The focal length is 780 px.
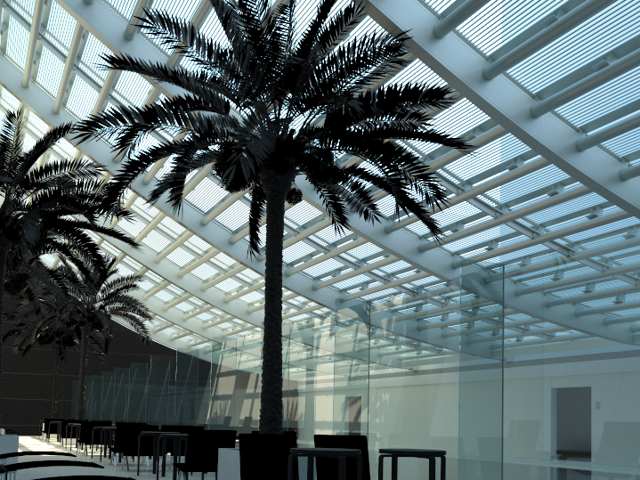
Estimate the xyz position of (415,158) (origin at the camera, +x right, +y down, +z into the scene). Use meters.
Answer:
(1.34, -1.12, 11.26)

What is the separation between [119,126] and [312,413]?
16.2 ft

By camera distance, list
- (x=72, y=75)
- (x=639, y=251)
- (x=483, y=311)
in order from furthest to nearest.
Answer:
(x=72, y=75) → (x=483, y=311) → (x=639, y=251)

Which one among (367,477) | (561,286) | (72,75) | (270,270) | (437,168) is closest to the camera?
(561,286)

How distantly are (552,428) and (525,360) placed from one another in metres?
0.74

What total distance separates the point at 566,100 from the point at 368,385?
501 cm

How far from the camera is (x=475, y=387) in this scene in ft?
24.3

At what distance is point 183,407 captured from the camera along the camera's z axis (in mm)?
17472

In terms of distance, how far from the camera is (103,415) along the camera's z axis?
2751 cm

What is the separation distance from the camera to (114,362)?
3879 cm

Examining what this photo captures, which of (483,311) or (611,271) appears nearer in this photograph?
(611,271)

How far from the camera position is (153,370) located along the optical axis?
20.2 meters

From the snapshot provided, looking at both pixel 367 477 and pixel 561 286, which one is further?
pixel 367 477

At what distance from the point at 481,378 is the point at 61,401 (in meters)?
33.8

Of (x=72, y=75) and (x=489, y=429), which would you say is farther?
(x=72, y=75)

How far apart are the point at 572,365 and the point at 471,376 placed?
1.05 meters

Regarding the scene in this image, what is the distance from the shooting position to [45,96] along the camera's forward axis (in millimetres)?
21367

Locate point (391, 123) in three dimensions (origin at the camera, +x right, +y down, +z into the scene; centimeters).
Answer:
(104, -167, 1172)

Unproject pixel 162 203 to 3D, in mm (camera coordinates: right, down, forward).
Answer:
(-4384, -979, 22063)

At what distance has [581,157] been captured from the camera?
12354 mm

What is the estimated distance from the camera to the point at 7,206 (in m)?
14.8

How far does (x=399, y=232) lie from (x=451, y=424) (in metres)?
9.92

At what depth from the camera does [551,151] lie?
1214 centimetres
